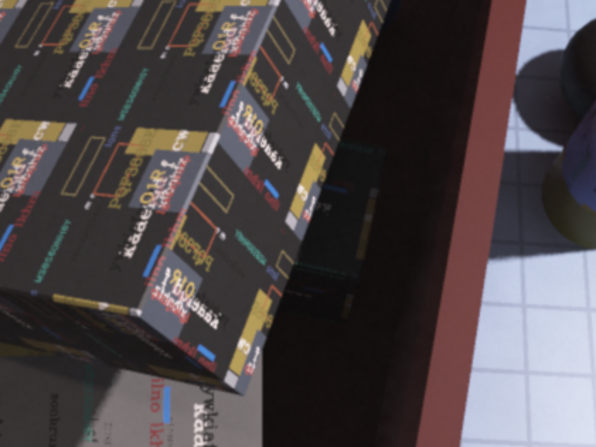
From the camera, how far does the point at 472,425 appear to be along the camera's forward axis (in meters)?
0.45

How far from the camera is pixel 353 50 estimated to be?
294 mm

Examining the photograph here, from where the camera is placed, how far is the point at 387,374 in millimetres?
456

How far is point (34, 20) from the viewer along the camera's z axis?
0.970 ft

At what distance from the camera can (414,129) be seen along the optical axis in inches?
19.86

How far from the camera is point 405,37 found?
52.6cm
